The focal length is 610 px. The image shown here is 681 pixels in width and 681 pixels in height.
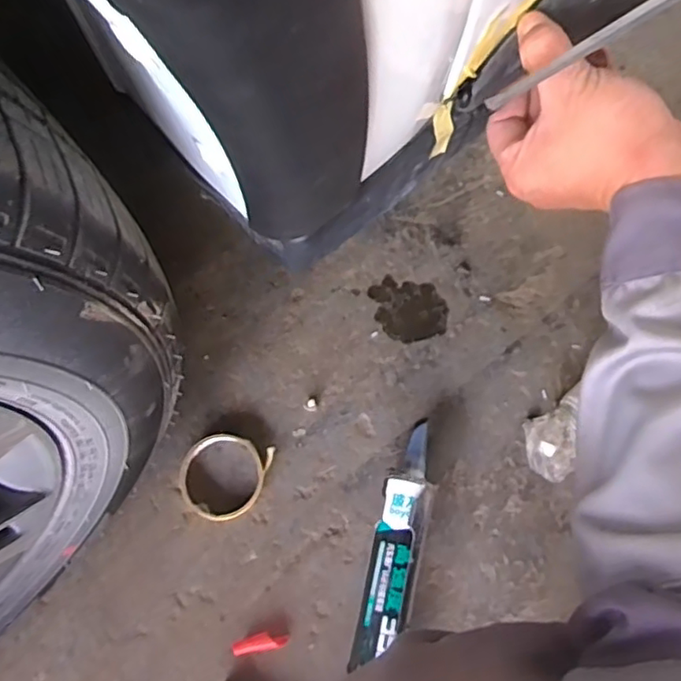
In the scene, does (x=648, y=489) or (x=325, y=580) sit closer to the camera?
(x=648, y=489)

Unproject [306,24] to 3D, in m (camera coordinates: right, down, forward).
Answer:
(-0.009, -0.083, 0.162)

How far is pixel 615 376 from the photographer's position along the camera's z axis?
318 mm

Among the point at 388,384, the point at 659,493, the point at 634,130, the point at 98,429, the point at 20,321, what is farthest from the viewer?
the point at 388,384

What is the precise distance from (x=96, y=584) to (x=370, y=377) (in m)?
0.328

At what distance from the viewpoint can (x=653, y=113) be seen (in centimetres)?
31.0

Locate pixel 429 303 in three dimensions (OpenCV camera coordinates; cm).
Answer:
(9.8, -4.2, 68.1)

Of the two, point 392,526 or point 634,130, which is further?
point 392,526

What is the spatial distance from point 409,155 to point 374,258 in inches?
12.68

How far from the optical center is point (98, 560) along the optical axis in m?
0.575

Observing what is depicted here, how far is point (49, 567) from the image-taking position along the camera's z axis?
0.482 m

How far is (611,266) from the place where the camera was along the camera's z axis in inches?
12.55

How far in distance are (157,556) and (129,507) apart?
0.054 metres

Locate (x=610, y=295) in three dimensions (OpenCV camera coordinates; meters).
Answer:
(0.140, -0.023, 0.318)

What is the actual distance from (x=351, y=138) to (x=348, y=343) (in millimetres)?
409

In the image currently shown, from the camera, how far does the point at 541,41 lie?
1.033 feet

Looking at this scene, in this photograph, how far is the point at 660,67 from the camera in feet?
2.610

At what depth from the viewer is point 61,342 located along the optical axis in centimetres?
25.4

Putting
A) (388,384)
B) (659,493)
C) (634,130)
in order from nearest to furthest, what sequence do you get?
(659,493), (634,130), (388,384)

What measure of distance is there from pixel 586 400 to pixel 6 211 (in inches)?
11.17

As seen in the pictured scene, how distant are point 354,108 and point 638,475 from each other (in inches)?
8.08

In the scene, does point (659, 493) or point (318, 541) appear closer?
point (659, 493)

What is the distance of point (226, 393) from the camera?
0.636 m
